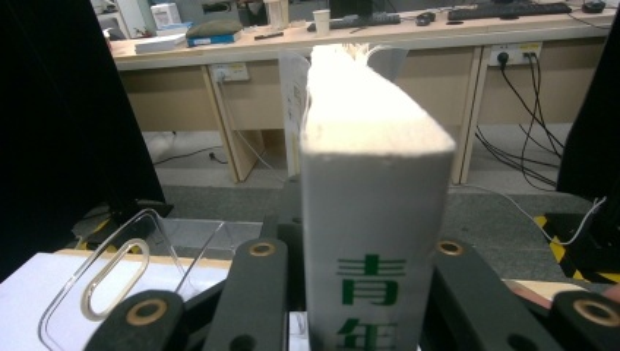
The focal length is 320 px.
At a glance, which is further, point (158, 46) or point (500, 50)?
point (158, 46)

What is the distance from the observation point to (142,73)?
154.4 centimetres

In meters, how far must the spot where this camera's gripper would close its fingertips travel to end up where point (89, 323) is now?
0.28

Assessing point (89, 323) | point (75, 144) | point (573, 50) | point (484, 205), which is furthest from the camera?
point (484, 205)

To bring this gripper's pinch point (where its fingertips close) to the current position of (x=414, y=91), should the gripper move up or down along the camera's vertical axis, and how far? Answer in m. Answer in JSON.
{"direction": "up", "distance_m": 0.370}

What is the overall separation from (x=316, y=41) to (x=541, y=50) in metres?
0.85

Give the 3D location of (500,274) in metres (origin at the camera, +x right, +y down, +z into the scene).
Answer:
(0.692, 0.355, 1.144)

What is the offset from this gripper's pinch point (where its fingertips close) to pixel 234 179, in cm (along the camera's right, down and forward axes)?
(-43.9, 1.0, 171.3)

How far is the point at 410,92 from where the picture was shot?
53.80 inches

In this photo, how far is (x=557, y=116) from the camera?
130.1 cm

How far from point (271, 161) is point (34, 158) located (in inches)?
43.80

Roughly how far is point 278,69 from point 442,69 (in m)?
0.69

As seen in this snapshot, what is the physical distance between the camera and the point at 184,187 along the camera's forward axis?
184.5 cm

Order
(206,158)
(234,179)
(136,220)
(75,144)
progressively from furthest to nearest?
1. (206,158)
2. (234,179)
3. (75,144)
4. (136,220)

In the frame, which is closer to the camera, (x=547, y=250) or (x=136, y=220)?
(x=136, y=220)

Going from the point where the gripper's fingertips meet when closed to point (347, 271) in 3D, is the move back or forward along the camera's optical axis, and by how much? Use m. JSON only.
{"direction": "back", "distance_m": 0.057}

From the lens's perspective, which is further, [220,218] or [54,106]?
[220,218]

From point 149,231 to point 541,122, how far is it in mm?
1528

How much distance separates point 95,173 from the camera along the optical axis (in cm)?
137.2

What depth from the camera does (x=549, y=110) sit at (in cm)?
129.4

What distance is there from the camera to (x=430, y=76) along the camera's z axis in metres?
1.31

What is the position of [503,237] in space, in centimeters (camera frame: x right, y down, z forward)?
(78.5, 24.9, 128.0)

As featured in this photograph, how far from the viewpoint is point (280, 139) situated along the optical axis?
6.274ft

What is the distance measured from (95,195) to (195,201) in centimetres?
46.4

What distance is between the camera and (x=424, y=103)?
4.553 ft

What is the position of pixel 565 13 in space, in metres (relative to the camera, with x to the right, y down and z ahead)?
(0.972, -0.619, 1.203)

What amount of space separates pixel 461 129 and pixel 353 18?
29.08 inches
